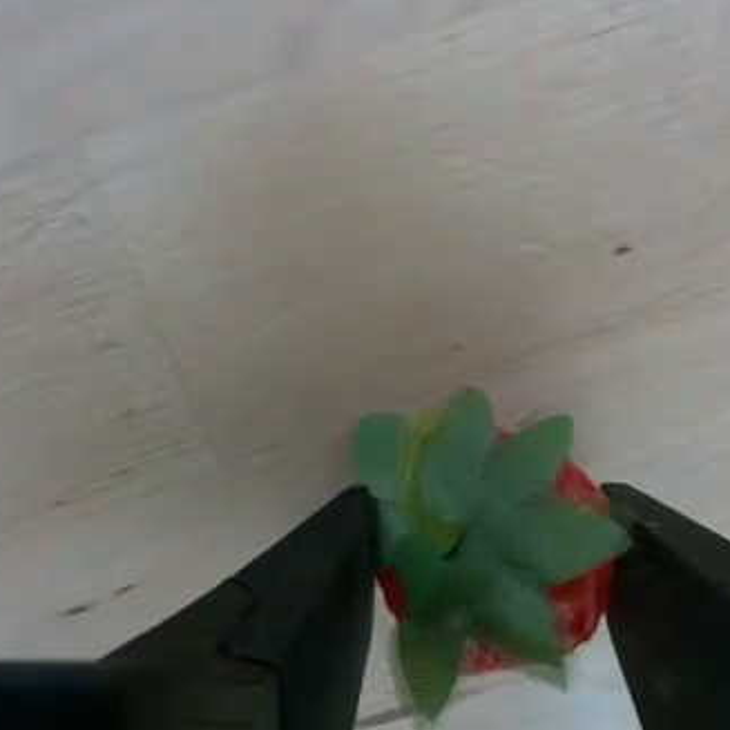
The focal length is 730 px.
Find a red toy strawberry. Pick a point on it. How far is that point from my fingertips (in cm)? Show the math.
Where the fingertips would meet: pixel (468, 514), depth ≈ 11.0 cm
Red toy strawberry: pixel (501, 539), depth ≈ 9.0 cm
Ahead = object depth − fingertip depth = 9.0 − 11.0 = -2.0 cm
Right of the fingertips ≈ 0.2 cm
Down from the fingertips ≈ 0.0 cm
Distance = √(ahead² + right² + down²) = √((-2.0)² + 0.2² + 0.0²) = 2.0 cm
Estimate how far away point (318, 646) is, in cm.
6.9
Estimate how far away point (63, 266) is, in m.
0.09
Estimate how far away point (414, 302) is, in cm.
10.2
